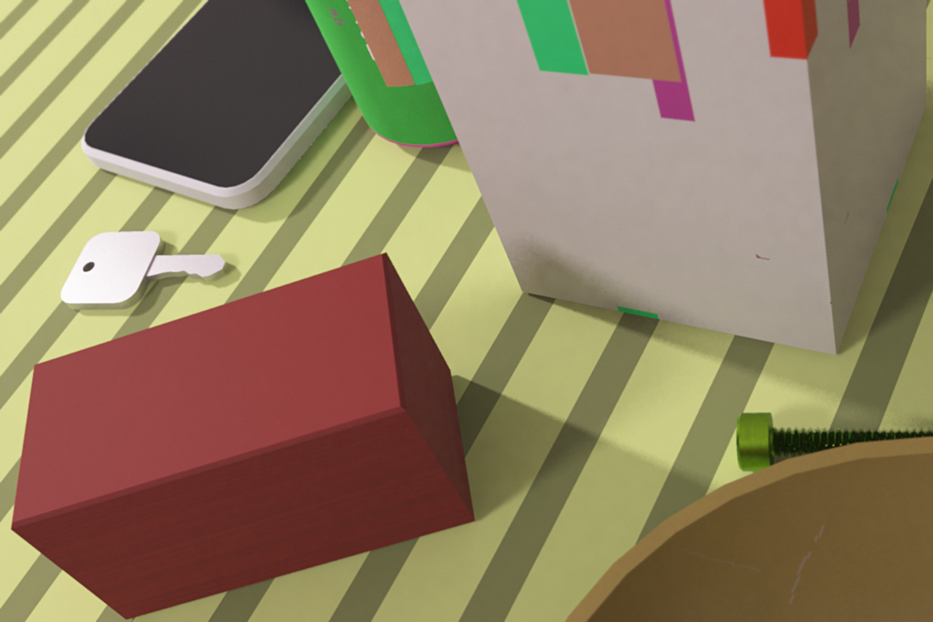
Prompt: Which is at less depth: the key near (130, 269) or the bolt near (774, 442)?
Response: The bolt.

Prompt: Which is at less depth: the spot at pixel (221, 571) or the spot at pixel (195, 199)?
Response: The spot at pixel (221, 571).

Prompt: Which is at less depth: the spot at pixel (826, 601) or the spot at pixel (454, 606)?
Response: The spot at pixel (826, 601).

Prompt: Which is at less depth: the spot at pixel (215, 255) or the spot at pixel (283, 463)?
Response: The spot at pixel (283, 463).

